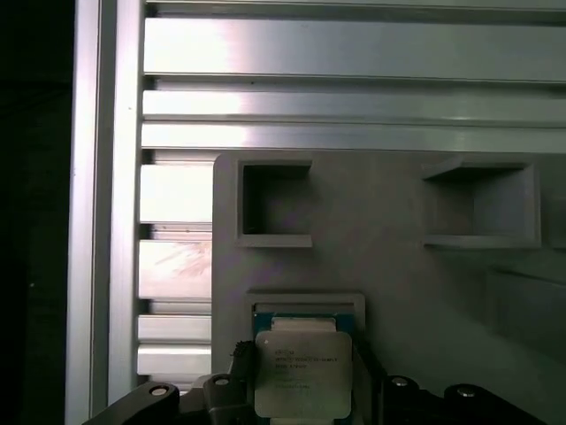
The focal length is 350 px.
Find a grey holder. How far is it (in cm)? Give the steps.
Location: (486, 207)
Opposite edges: (434, 202), (539, 202)
Apparent size = 539 - 434 = 105 px
True size ≈ 4.7 cm
Depth = focal length · true size / apparent size = 350 · 4.7 / 105 = 15.7 cm
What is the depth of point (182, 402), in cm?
10.6
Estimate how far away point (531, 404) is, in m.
0.179
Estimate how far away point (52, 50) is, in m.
1.009
